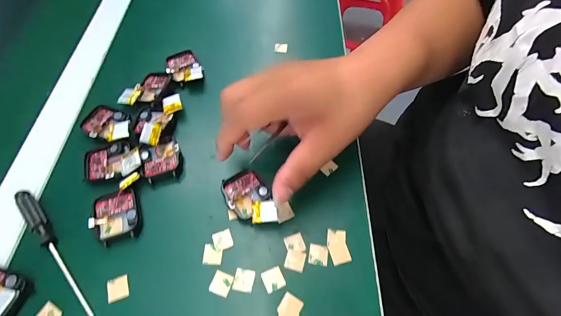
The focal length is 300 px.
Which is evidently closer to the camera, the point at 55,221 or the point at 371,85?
the point at 371,85

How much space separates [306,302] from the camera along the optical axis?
23.1 centimetres

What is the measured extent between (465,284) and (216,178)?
0.244 meters

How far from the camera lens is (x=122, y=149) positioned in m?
0.296

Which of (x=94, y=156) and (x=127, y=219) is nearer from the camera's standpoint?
(x=127, y=219)

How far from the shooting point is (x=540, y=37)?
0.655 ft

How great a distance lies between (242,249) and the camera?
250 millimetres

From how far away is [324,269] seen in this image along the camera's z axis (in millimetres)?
243

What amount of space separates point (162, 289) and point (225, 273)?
0.051 meters

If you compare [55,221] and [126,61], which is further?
[126,61]

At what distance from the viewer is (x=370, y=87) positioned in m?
0.233

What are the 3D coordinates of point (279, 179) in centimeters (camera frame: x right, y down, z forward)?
(0.0, 1.6, 23.2)

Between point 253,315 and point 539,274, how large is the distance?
0.675 ft

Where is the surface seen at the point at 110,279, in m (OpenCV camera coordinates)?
(-0.134, 0.095, 0.238)

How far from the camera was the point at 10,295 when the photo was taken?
227mm

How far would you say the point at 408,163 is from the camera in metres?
0.338

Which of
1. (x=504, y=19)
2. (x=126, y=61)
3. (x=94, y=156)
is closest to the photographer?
(x=504, y=19)

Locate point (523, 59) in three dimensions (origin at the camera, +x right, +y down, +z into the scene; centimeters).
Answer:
(17.1, -7.0, 21.3)

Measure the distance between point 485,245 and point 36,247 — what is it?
367 millimetres

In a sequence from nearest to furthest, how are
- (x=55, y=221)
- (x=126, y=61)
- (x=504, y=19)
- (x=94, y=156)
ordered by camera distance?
(x=504, y=19)
(x=55, y=221)
(x=94, y=156)
(x=126, y=61)

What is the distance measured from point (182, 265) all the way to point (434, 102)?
13.80 inches

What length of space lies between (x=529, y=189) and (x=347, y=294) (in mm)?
160

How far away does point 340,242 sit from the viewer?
0.254 metres
